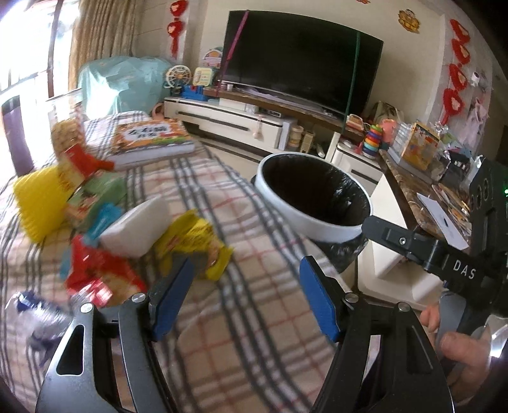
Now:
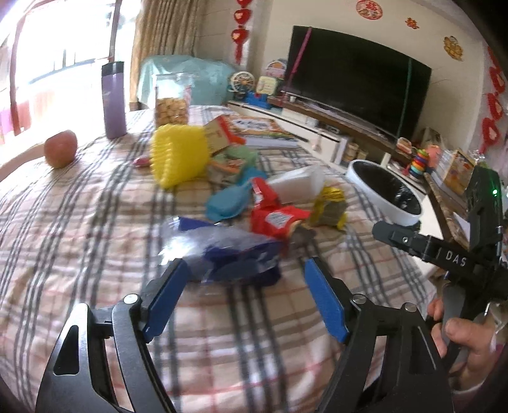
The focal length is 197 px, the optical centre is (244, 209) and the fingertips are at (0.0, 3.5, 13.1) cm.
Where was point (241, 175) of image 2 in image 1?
[93, 217]
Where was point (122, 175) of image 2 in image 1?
[13, 229]
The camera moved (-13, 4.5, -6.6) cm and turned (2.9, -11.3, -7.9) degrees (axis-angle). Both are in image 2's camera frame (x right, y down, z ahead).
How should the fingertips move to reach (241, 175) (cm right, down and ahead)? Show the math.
In image 1: (93, 217)
Lens distortion: too large to triangulate
Depth ≈ 27.0 cm
Right of the camera = (x - centre x) × depth / focal length = (241 - 244) × 27.0 / 197 = -0.4 cm
Down from the camera = (y - centre y) × depth / focal length = (175 - 209) × 27.0 / 197 = -4.7 cm
Offset = (right, down, depth) - fingertips = (-0.4, -4.7, 27.0) - (0.0, 3.5, 13.1) = (-0.4, -8.2, 13.9) cm
Between the fingers? no
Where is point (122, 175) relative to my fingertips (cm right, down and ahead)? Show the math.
In image 1: (13, 229)
Lens distortion: large, but it has little effect on this depth
With the camera's turn undone = (13, 229) rotated by (-2.9, 11.3, 7.9) degrees = (87, 211)
Disparity in y = 211 - 175 = 36 px
Pixels from centre = 211 - 209 = 2 px
Depth = (focal length × move down - pixels from centre × move ahead) / disparity = (197 × 4.5 - 2 × (-6.6)) / 36 = (886.5 - (-13.2)) / 36 = 899.7 / 36 = 25.0 cm
Right of the camera ≈ -18.2 cm
Down from the camera ≈ -5.0 cm
Offset = (right, down, depth) - fingertips = (-18.2, -5.0, 25.0) - (0.0, 3.5, 13.1) = (-18.2, -8.5, 11.9) cm
Between the fingers? no
